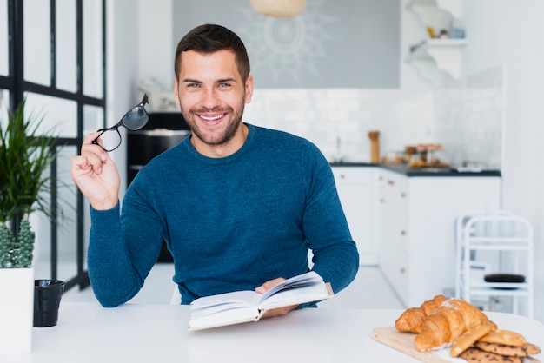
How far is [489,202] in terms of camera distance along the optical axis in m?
4.18

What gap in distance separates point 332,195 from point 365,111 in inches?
198

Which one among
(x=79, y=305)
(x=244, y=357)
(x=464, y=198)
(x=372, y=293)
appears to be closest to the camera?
(x=244, y=357)

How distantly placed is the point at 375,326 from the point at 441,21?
512 cm

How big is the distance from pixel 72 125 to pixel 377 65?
3089 millimetres

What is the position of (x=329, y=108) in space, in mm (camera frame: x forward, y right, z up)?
(6836, 559, 702)

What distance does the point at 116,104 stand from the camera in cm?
597

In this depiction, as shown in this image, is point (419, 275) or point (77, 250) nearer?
point (419, 275)

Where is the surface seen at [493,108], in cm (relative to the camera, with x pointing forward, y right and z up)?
(435, 136, 45)

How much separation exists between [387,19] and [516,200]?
330 cm

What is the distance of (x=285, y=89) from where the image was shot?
6.84 metres

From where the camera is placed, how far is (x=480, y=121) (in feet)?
15.4

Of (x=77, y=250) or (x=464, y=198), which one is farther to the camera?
(x=77, y=250)

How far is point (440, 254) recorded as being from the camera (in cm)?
427

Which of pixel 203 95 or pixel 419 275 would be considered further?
pixel 419 275

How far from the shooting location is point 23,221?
126 cm

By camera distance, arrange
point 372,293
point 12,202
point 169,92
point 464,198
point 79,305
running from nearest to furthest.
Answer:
1. point 79,305
2. point 12,202
3. point 464,198
4. point 372,293
5. point 169,92

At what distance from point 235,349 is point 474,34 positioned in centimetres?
413

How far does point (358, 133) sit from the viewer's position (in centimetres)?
682

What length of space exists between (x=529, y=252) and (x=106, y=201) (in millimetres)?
2507

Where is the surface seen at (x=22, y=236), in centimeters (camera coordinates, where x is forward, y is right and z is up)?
(131, -46, -10)

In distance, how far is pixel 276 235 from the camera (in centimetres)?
184

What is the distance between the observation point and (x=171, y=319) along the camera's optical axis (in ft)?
4.93
